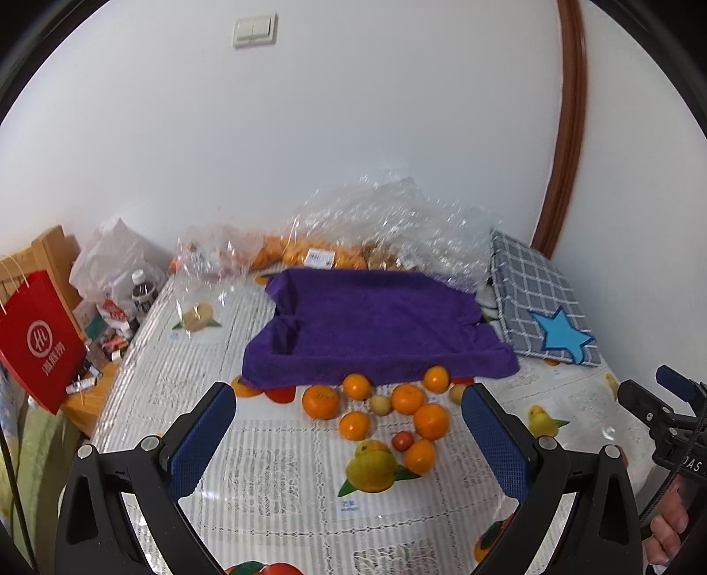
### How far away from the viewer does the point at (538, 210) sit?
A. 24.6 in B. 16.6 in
A. 24.6 in

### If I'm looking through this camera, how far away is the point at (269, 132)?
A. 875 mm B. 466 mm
B. 466 mm

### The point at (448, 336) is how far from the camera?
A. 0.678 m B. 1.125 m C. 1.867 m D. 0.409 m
D. 0.409 m

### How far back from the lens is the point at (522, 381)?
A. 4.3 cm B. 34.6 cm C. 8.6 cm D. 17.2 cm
B. 34.6 cm

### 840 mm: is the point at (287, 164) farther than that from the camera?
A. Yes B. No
B. No

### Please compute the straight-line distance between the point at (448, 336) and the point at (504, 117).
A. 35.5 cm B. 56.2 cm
B. 56.2 cm

